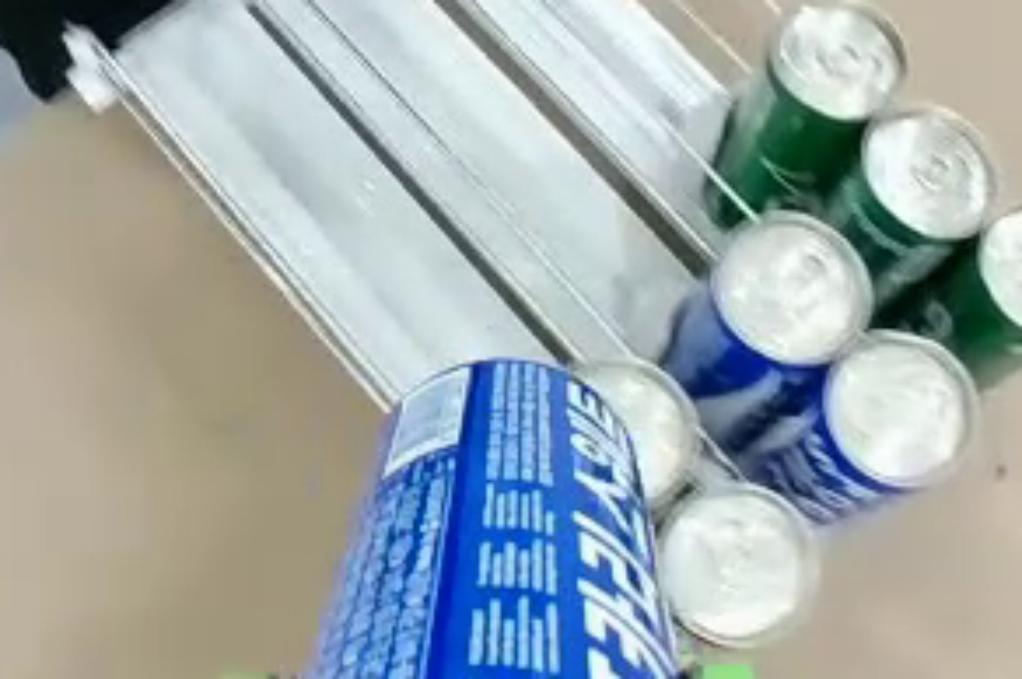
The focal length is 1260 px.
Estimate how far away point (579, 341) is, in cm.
53.2
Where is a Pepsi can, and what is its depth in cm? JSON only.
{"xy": [887, 432], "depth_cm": 38.6}
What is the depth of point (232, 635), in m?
0.493
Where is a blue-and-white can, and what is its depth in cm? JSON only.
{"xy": [785, 302], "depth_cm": 39.7}
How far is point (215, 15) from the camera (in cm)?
56.8
